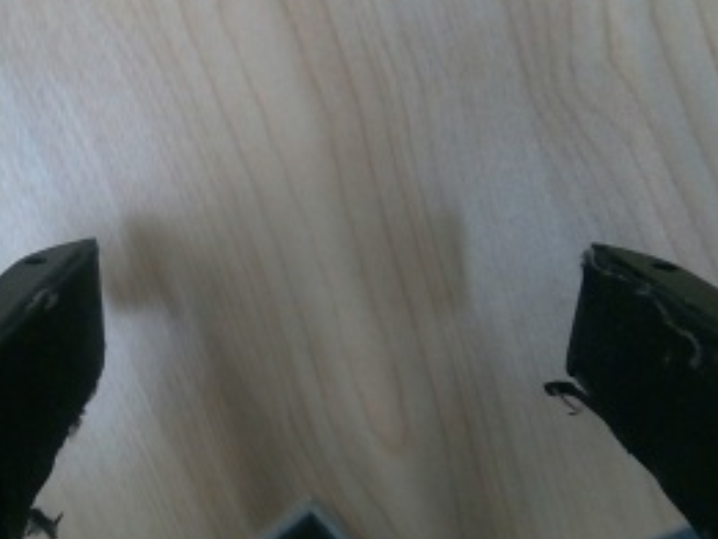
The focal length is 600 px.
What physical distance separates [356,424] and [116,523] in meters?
0.055

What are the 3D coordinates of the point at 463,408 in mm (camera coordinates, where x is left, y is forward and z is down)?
(-22, 134, 30)

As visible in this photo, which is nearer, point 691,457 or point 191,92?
point 691,457

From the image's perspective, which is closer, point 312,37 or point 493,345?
point 312,37

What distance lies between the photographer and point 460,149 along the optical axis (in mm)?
122

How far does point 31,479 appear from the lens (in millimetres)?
69

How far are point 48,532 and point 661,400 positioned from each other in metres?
0.117

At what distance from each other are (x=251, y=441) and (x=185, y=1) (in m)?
0.089

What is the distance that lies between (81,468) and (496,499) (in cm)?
9.0

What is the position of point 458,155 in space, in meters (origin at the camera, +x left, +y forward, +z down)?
(-0.019, 0.122, -0.023)

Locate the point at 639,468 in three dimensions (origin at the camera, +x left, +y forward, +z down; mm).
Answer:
(-62, 145, 45)

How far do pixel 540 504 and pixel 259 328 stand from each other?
7.6 centimetres

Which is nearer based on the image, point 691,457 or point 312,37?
point 691,457

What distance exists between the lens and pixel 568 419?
139 mm

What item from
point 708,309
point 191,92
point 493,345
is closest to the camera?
point 708,309

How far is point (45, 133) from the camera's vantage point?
0.105 meters

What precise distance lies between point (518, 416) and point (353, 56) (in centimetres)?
8.4

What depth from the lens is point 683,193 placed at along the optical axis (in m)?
0.133

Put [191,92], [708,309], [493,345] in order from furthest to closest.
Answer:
[493,345], [191,92], [708,309]

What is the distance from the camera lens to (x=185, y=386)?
12.0cm

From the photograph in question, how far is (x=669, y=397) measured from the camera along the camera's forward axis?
82mm

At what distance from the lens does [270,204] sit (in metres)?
0.116

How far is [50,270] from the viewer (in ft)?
0.251
